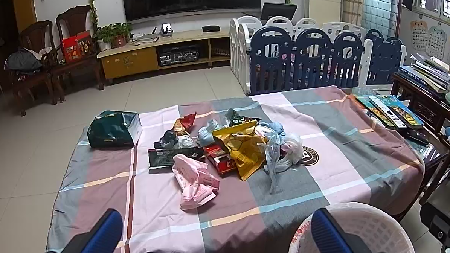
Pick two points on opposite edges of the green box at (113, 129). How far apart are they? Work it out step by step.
Physical size ≈ 10.8 cm
Edges: (113, 110), (113, 147)
Apparent size = 147 − 110 = 37 px
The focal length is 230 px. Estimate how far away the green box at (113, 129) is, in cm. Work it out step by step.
Depth = focal length × physical size ÷ apparent size = 230 × 10.8 ÷ 37 = 67.1 cm
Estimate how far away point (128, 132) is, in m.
0.624
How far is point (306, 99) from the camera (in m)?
0.837
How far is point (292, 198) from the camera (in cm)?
47.2
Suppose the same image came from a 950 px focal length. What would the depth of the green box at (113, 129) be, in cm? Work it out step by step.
Depth = focal length × physical size ÷ apparent size = 950 × 10.8 ÷ 37 = 277.3 cm
